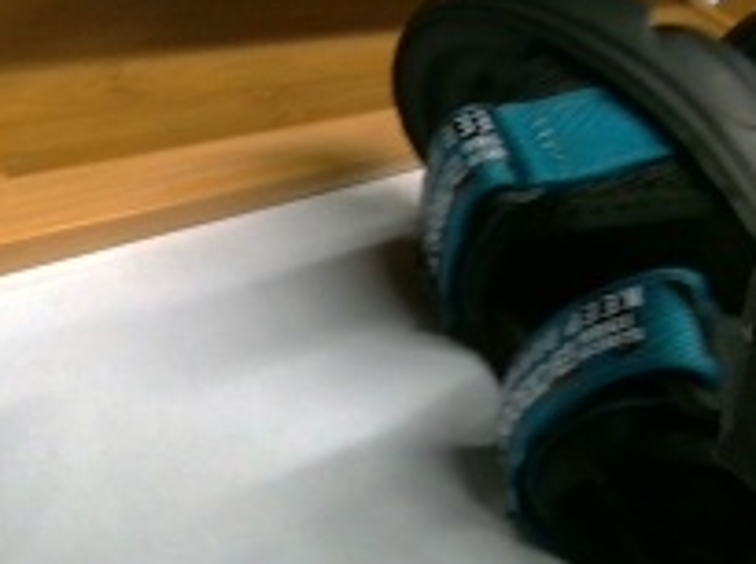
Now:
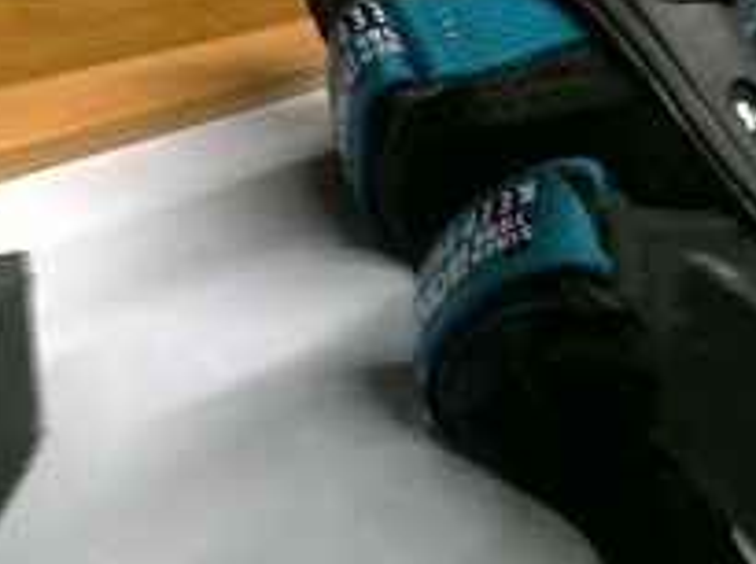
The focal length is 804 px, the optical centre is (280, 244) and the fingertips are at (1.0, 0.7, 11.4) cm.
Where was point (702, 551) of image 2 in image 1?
out of view
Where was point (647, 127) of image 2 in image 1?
[724, 240]
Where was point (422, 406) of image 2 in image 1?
[508, 490]
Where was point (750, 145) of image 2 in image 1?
out of view
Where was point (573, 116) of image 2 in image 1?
[657, 226]
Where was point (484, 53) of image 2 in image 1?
[579, 163]
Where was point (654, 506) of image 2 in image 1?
out of view
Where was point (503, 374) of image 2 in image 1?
[597, 463]
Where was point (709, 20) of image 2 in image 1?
out of view
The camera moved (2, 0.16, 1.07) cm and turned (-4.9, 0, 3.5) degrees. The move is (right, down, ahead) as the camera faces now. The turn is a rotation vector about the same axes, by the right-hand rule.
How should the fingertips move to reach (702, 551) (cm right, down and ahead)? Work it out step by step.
Match in image 1: out of view, so can't triangulate
Depth ≈ 13.7 cm
Right of the camera = (x − centre x) × depth ÷ focal length = (702 − 280) × 13.7 ÷ 804 = 7.2 cm
Down from the camera = (y − centre y) × depth ÷ focal length = (551 − 244) × 13.7 ÷ 804 = 5.2 cm
From the fingertips = (right, down, depth) − fingertips = (7.2, 5.2, 13.7) − (1.0, 0.7, 11.4) = (6.2, 4.5, 2.3) cm
Would the fingertips close on that exact spot? no
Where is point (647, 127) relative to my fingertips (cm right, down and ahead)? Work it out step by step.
Match in image 1: (724, 240)
Lens distortion: small
With the camera's turn undone = (724, 240) rotated by (4.9, 0, -3.5) degrees = (723, 144)
Shift in x = 723 − 647 = 76 px
Pixels from centre = 723 − 280 = 443 px
Depth = (focal length × move right − pixels from centre × move ahead) ÷ shift = (804 × 2 − 443 × 1.07) ÷ 76 = (1608 − 474.01) ÷ 76 = 1133.99 ÷ 76 = 14.9 cm
Right of the camera = (x − centre x) × depth ÷ focal length = (647 − 280) × 14.9 ÷ 804 = 6.8 cm
Down from the camera = (y − centre y) × depth ÷ focal length = (127 − 244) × 14.9 ÷ 804 = -2.2 cm
From the fingertips = (right, down, depth) − fingertips = (6.8, -2.2, 14.9) − (1.0, 0.7, 11.4) = (5.8, -2.9, 3.5) cm
Would the fingertips close on that exact spot? no
